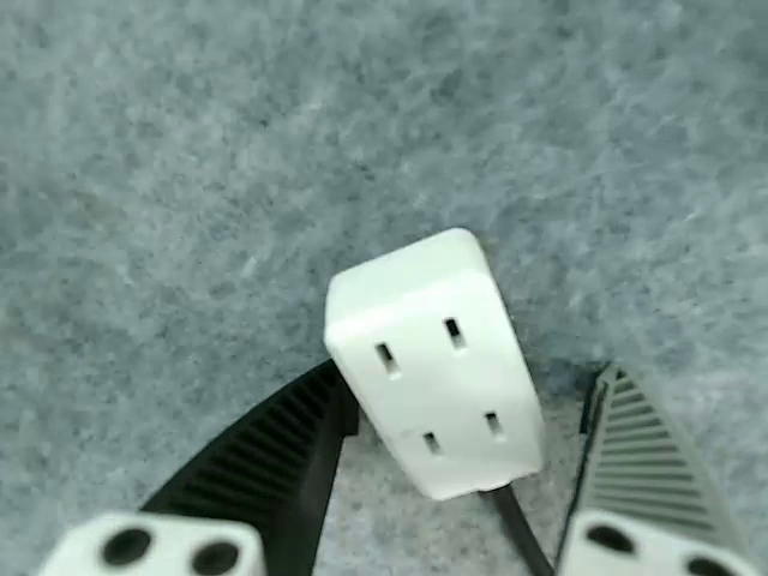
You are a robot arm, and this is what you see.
The white plug seen at (423, 342) width, in millimeters? -> Around 30 millimetres
What is the length of the white plug seen at (423, 342) at its widest or tallest, whichever is longer, in millimeters? -> Around 51 millimetres
